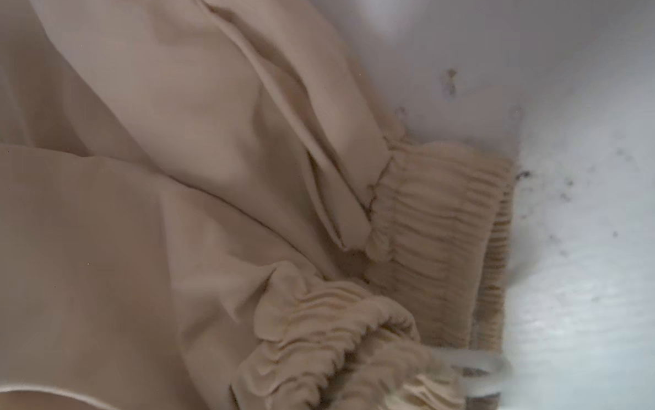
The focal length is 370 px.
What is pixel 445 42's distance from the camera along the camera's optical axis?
118 mm

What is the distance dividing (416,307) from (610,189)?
0.220ft

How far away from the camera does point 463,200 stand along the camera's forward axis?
4.92 inches

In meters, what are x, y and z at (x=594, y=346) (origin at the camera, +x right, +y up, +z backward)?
(0.085, -0.043, -0.126)

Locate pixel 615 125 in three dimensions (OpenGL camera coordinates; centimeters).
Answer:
(7.3, 1.8, -10.4)

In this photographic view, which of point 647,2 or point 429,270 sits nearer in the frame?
point 647,2

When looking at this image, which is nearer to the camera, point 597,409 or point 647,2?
point 647,2

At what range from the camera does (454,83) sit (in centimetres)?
12.1

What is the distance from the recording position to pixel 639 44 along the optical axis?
0.319 ft

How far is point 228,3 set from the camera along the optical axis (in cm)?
13.7

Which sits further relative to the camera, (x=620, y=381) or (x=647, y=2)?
(x=620, y=381)

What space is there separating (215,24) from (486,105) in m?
0.100

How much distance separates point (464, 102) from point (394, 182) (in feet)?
0.104

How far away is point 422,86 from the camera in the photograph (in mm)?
126

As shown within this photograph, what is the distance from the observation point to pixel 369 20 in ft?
0.418

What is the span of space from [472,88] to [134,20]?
135 mm

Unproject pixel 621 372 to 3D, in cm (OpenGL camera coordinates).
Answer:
(9.2, -5.0, -12.4)

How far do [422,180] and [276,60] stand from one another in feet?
0.214

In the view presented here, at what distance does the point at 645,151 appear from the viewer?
10.3 centimetres

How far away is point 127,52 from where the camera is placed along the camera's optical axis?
0.156 m

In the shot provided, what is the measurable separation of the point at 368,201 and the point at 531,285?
0.197 ft
